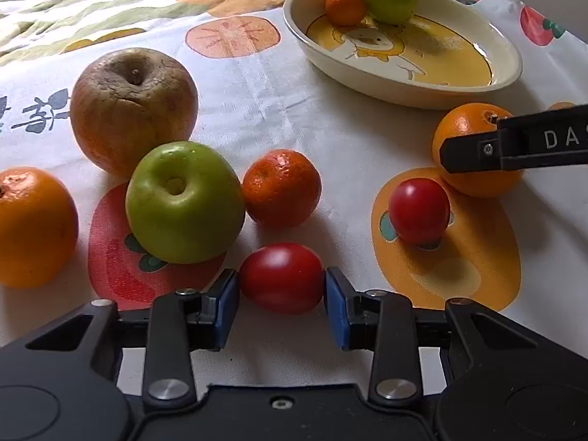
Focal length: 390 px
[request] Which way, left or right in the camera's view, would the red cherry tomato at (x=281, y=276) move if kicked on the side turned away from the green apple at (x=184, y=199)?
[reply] left
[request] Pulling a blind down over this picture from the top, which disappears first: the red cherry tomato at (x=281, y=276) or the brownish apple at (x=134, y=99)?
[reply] the brownish apple
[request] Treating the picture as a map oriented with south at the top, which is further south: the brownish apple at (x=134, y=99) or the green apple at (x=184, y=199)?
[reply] the brownish apple
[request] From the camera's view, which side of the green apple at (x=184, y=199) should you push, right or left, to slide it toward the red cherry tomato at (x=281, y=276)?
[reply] left
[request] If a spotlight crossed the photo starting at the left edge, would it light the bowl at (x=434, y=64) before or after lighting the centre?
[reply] after
